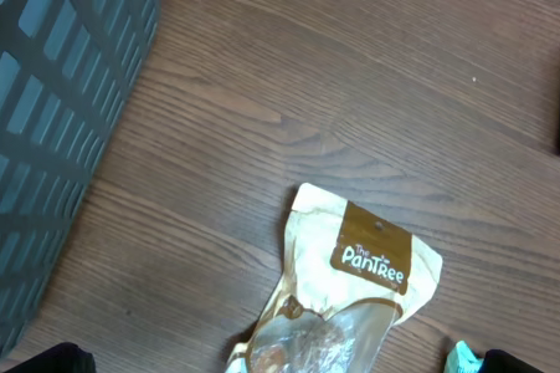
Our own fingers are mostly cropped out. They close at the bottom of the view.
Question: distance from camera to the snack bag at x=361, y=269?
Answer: around 13.0 inches

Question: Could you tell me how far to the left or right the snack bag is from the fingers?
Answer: right 2.6 inches

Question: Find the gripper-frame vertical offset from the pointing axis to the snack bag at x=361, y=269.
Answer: down 4.2 inches

